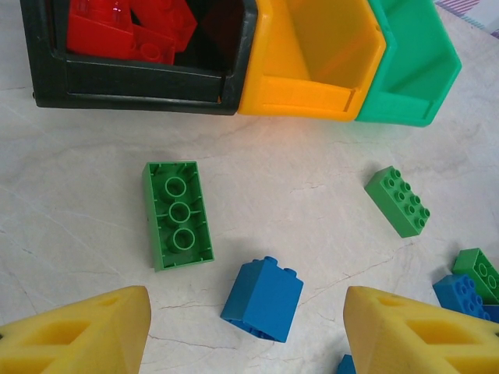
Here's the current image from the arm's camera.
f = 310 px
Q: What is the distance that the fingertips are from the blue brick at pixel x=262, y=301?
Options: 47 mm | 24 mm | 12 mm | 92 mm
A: 92 mm
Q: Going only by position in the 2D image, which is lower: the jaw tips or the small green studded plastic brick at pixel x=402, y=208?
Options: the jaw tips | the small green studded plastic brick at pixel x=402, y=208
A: the jaw tips
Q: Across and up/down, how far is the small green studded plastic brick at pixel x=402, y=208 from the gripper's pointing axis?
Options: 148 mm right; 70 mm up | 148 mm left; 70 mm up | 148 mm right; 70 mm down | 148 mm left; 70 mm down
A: 148 mm right; 70 mm down
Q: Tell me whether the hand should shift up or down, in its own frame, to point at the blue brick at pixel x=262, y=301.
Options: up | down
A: down
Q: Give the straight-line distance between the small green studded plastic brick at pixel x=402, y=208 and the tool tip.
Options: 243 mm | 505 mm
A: 243 mm
